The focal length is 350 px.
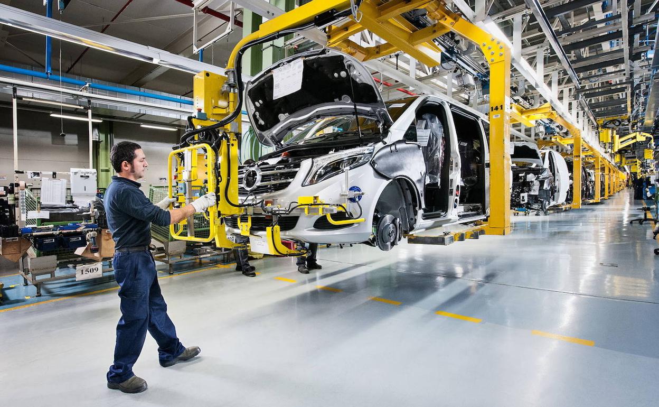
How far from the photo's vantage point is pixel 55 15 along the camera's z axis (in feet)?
25.7

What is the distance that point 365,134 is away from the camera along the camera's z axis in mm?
3514

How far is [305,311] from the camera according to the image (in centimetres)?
337

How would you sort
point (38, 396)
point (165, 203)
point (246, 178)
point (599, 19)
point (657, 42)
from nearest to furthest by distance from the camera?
point (38, 396)
point (165, 203)
point (246, 178)
point (657, 42)
point (599, 19)

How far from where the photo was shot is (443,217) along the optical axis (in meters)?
4.09

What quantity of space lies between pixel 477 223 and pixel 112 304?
4.85m

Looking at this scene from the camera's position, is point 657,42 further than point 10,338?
Yes

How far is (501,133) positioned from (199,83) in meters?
3.49

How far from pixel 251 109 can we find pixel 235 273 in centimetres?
242

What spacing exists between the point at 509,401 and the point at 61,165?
1514 centimetres

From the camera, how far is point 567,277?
174 inches

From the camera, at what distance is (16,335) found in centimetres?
290

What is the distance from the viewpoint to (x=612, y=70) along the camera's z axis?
1021 centimetres

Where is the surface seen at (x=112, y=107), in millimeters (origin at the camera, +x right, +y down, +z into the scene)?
(-6650, -2949, 10625)

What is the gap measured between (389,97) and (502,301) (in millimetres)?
8619

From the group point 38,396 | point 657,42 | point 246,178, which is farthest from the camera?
point 657,42

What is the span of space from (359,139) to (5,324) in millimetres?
3676

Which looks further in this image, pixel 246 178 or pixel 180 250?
pixel 180 250

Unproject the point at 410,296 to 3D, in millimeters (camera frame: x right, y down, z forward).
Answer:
(879, 1017, 3789)

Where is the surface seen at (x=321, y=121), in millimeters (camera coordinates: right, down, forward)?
(-92, -980, 4172)

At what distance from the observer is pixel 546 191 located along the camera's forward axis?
905 cm

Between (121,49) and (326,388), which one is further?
(121,49)

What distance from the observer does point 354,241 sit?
296 centimetres
